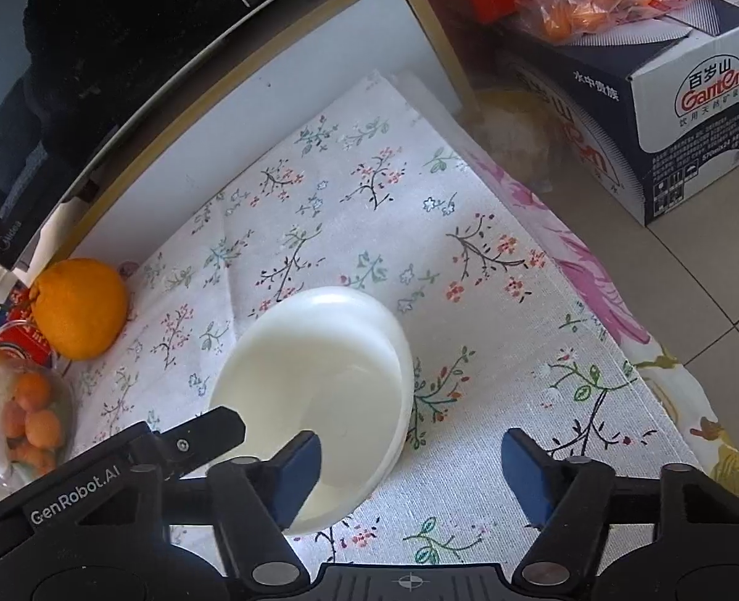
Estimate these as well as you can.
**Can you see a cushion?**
nope

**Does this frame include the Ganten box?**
yep

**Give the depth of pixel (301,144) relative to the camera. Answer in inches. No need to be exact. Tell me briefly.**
Close to 15 inches.

